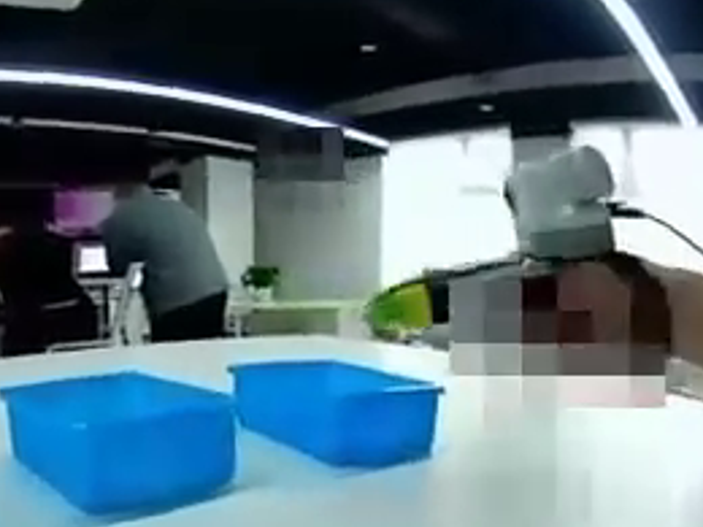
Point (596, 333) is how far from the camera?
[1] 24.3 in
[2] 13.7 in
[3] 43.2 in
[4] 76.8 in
2
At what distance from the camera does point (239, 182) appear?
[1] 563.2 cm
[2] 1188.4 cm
1
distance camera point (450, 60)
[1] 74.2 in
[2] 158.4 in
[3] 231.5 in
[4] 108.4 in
2
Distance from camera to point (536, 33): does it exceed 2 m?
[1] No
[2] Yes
2
